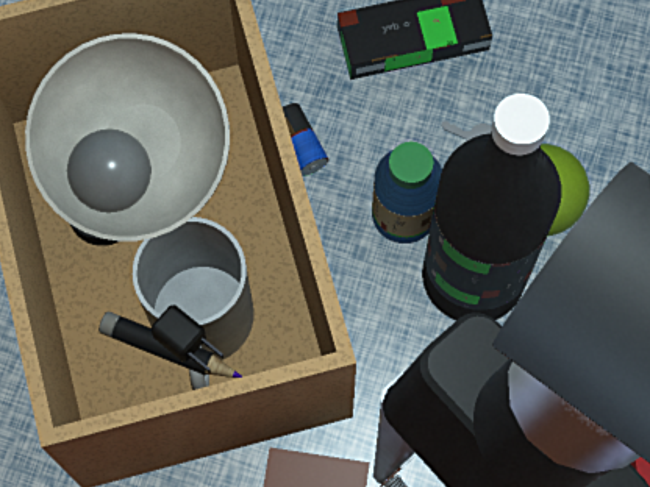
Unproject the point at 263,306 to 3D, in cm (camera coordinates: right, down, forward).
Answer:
(-4.5, 4.7, 113.0)

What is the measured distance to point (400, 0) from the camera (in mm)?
1178

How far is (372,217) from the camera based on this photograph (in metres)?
1.149

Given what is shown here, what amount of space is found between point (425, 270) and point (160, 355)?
213 millimetres

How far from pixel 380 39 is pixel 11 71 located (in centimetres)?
27.9

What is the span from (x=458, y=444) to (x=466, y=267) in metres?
0.385

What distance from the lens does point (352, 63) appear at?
45.77 inches

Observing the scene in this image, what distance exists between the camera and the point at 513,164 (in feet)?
2.888

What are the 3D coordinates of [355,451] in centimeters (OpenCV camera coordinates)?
(2.2, 14.9, 110.0)

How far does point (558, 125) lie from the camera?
3.858ft

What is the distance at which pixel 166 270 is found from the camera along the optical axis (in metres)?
1.110

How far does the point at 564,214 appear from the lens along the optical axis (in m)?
1.101

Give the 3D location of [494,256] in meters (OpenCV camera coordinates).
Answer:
(0.106, 0.008, 0.970)

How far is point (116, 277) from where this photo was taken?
44.77 inches

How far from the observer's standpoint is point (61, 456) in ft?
3.183
